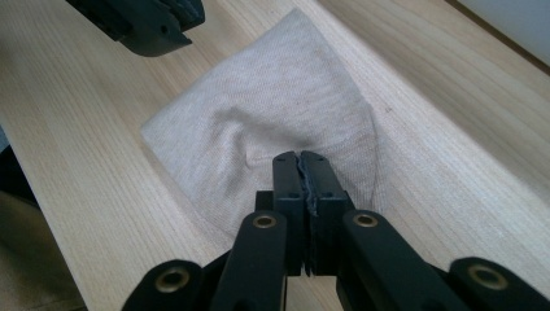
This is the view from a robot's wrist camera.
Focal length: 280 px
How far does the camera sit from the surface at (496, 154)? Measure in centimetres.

Around 11.7 centimetres.

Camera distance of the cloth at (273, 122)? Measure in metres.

Around 0.096 metres.

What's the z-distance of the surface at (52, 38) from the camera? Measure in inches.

Around 6.5 inches.

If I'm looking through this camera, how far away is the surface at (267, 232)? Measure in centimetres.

Around 5.5 centimetres.

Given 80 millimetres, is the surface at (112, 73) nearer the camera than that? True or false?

False.

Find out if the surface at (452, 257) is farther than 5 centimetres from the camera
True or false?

True.

